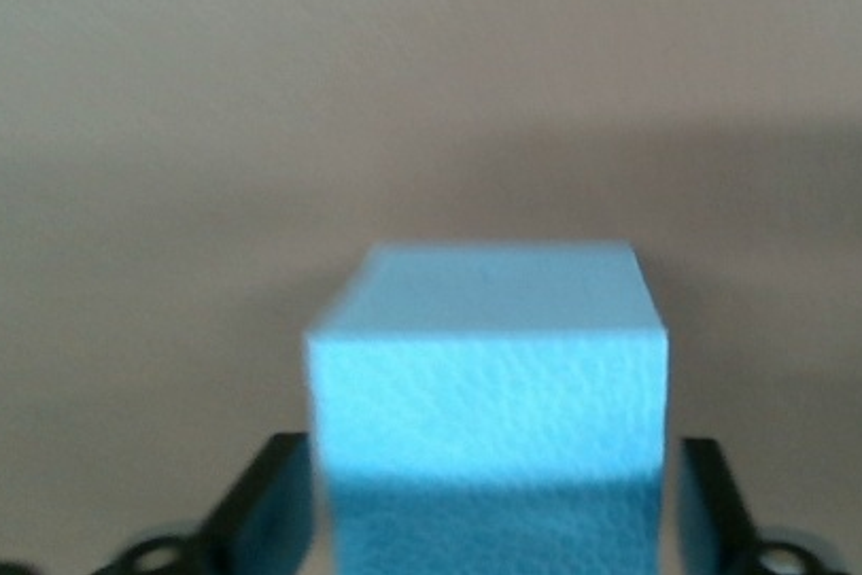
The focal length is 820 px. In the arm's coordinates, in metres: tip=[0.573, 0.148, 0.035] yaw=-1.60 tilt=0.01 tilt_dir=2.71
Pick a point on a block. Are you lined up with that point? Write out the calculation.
Block: at (487, 491)
Going straight down, the gripper lands at: (501, 471)
Gap right in the picture ≈ -0.001 m
Gap up in the picture ≈ 0.010 m, ignoring height (the point only appears below the landing spot because of the viewpoint)
Picture right, in the arm's axes = (cos(yaw), sin(yaw)) = (cos(-1.60), sin(-1.60)) = (-0.029, -1.000)
Picture up, in the arm's axes = (-sin(yaw), cos(yaw)) = (1.000, -0.029)
Move = gap right × picture right + gap up × picture up = -0.001 × (-0.029, -1.000) + 0.010 × (1.000, -0.029) = (0.010, 0.001) m
Goal = tip + move = (0.573, 0.148) + (0.010, 0.001) = (0.583, 0.149) m
Length of the move = √(0.010² + 0.001²) = 0.010 m
Lined up (within 0.02 m)? 0.010 < 0.02, so yes
